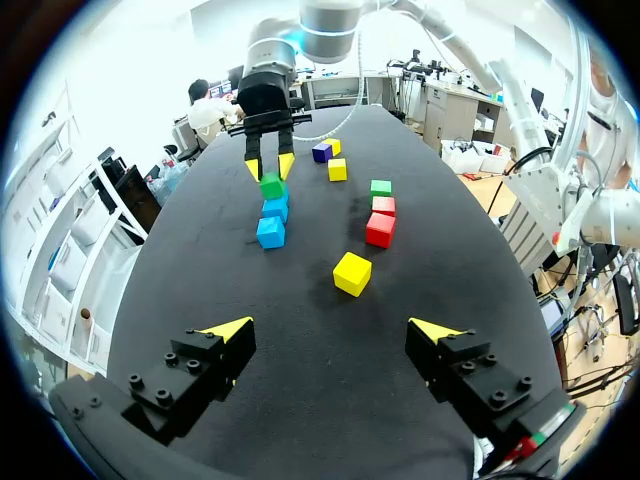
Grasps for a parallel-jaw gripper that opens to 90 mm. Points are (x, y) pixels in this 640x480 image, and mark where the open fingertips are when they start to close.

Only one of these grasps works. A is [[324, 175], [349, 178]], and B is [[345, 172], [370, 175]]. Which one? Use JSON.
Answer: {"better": "A", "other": "finger_hits_object"}

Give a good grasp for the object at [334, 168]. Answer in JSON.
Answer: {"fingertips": [[323, 175], [351, 173]]}

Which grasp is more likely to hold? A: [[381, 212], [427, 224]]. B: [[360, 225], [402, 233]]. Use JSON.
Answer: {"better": "B", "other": "finger_hits_object"}

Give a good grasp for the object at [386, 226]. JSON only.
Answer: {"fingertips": [[363, 223], [401, 228]]}

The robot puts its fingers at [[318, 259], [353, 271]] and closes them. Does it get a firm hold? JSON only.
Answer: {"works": false, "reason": "finger_hits_object"}

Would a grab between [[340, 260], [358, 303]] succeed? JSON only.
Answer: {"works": true}

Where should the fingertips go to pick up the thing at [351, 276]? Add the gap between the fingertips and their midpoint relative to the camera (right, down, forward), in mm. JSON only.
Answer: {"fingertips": [[333, 268], [373, 289]], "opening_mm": 53, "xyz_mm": [26, 38, 233]}

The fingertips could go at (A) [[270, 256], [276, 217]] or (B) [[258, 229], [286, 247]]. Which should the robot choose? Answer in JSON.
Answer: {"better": "B", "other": "blocked"}

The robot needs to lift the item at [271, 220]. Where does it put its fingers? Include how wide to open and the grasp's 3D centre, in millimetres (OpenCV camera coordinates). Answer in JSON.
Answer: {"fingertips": [[256, 239], [291, 233]], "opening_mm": 53, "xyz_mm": [-78, -12, 287]}

